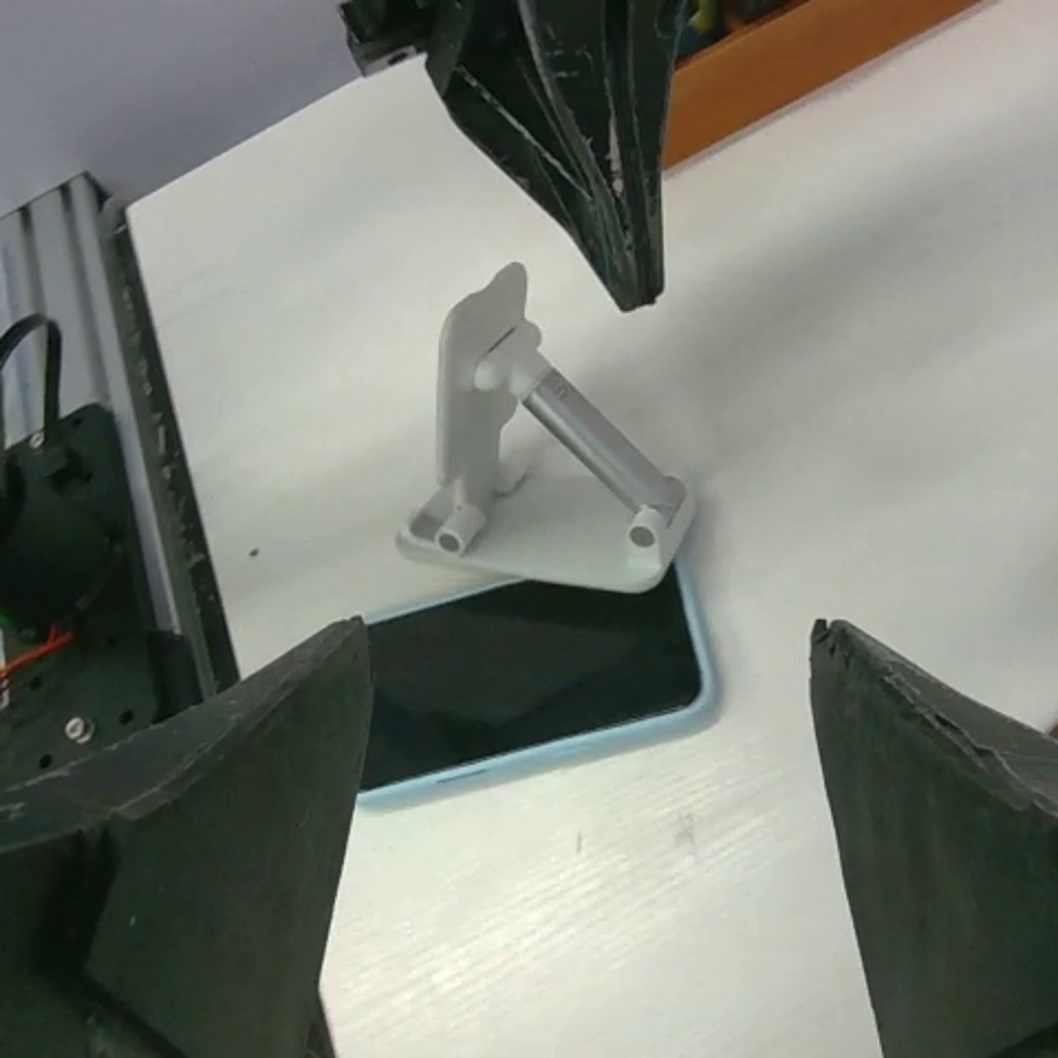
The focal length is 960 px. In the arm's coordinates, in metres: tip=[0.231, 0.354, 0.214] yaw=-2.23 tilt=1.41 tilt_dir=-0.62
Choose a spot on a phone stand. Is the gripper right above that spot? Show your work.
Phone stand: at (580, 530)
Going straight down, the gripper lands at: (737, 869)
Error right in the image ≈ -0.047 m
Error up in the image ≈ 0.120 m
Image right, in the arm's axes = (cos(yaw), sin(yaw)) = (cos(-2.23), sin(-2.23)) = (-0.612, -0.790)
Image up, in the arm's axes = (-sin(yaw), cos(yaw)) = (0.790, -0.612)
Move = error right × image right + error up × image up = -0.047 × (-0.612, -0.790) + 0.120 × (0.790, -0.612) = (0.124, -0.036) m
Goal = tip + move = (0.231, 0.354) + (0.124, -0.036) = (0.355, 0.318) m
Length of the move = √(0.124² + (-0.036)²) = 0.129 m
Lined up (within 0.02 m)? 0.129 ≥ 0.02, so no
